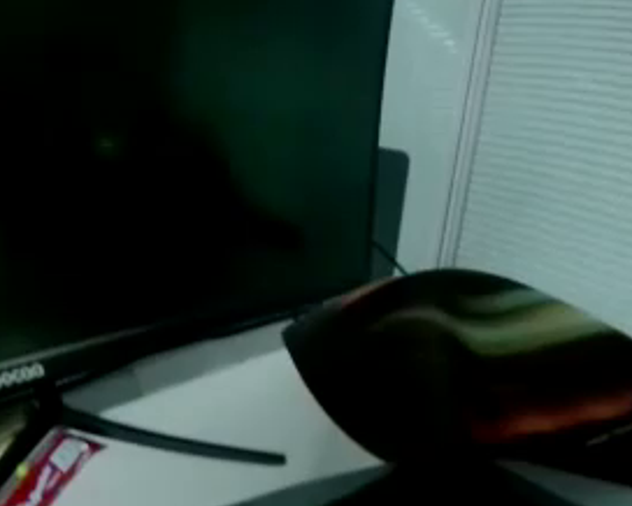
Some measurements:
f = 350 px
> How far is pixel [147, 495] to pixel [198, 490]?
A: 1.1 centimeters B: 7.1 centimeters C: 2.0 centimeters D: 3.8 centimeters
D
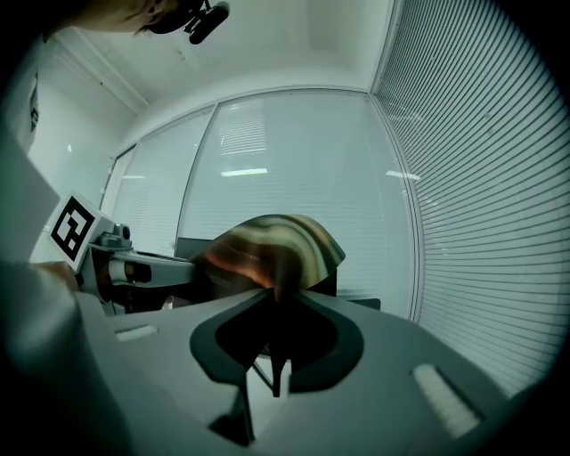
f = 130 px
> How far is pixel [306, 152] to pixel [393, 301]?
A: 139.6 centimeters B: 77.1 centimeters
B
